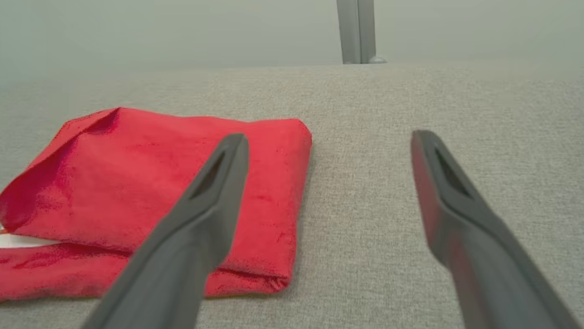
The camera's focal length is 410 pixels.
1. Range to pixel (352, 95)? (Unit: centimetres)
41.7cm.
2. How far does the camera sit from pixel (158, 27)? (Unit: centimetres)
88.2cm.
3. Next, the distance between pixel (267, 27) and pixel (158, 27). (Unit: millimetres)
252mm.
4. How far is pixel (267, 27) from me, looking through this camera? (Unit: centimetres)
82.1cm.
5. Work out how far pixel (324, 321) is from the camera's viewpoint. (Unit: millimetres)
229mm.
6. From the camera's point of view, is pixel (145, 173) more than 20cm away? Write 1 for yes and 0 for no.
1
